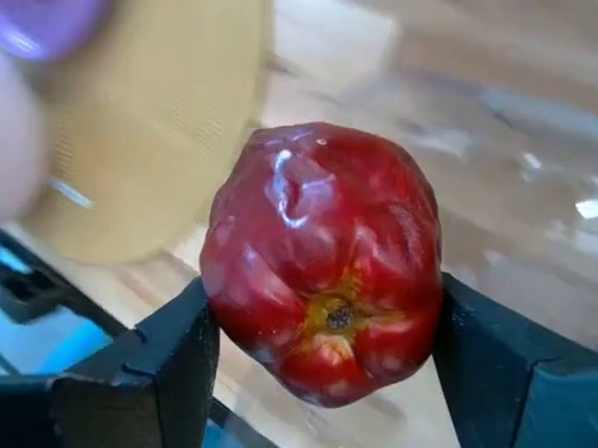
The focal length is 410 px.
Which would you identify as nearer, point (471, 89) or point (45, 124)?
point (471, 89)

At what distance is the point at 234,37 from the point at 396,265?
25.2 centimetres

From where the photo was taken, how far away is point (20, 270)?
0.406 m

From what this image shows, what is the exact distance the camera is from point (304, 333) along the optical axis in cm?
8.2

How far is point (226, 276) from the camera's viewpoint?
8.5 cm

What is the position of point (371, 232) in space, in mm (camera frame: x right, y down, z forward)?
(14, 2, 79)

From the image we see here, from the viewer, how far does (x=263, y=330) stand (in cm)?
8.1

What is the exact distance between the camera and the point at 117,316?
383 millimetres

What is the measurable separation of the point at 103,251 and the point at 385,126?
11.02 inches

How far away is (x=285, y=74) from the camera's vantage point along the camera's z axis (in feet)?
0.891

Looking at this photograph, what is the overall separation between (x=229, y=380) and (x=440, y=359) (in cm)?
28.2

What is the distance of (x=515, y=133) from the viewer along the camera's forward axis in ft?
0.735

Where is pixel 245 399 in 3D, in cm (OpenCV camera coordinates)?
(-4.5, 14.6, 33.5)

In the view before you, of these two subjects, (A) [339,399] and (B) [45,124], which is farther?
(B) [45,124]

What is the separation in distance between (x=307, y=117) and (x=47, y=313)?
31.0 centimetres

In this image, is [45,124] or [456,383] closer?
[456,383]

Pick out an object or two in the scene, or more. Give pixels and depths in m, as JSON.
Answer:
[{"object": "red apple", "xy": [320, 256], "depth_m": 0.077}]

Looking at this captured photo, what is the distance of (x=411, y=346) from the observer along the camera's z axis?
84 mm
